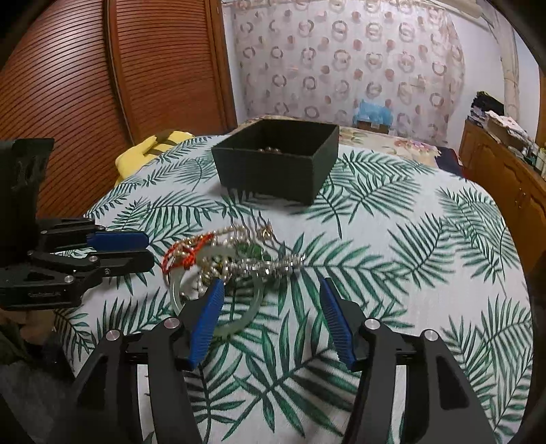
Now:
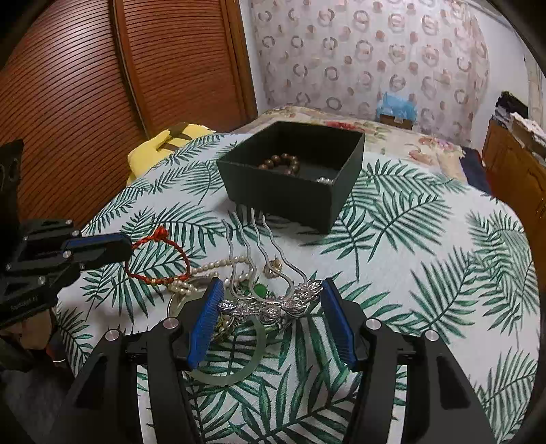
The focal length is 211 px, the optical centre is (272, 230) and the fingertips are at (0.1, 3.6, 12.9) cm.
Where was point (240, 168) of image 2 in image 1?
[232, 152]
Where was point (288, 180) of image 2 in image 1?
[274, 158]
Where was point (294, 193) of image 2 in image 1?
[280, 169]
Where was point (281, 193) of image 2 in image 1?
[269, 171]
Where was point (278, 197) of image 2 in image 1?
[266, 175]
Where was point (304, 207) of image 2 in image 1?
[289, 182]
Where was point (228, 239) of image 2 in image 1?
[222, 214]
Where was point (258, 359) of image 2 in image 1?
[257, 308]
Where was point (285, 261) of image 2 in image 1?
[275, 228]
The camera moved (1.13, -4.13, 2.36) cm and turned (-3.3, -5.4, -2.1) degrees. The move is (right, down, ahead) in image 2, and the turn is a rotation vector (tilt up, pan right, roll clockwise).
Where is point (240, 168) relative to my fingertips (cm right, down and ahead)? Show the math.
Match in image 1: (232, 152)
Lens distortion: too large to triangulate
Depth ≈ 19.6 cm
Right of the camera ≈ -3.1 cm
Down from the camera ≈ -6.0 cm
From the fingertips = (right, down, depth) - fingertips = (-3.1, -6.0, 19.6) - (0.1, 3.6, 12.9) = (-3.2, -9.6, 6.7) cm
Between the fingers? no
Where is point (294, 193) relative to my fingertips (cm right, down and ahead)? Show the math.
Match in image 1: (280, 169)
Lens distortion: small
Without the rotation = (280, 169) rotated by (3.3, 5.4, 2.1) degrees = (303, 156)
Shift in y = 156 - 193 = -37 px
Pixels from centre = 156 - 230 = -74 px
Depth = (focal length × move down - pixels from centre × move ahead) / shift = (211 × (-4.13) - (-74) × 2.36) / (-37) = (-871.43 - (-174.64)) / (-37) = -696.79 / (-37) = 18.8 cm
Right of the camera = (x - centre x) × depth / focal length = (294 - 272) × 18.8 / 211 = 2.0 cm
Down from the camera = (y - centre y) × depth / focal length = (193 - 230) × 18.8 / 211 = -3.3 cm
From the fingertips = (right, down, depth) - fingertips = (2.0, -3.3, 18.8) - (0.1, 3.6, 12.9) = (1.9, -6.9, 5.9) cm
Between the fingers? no
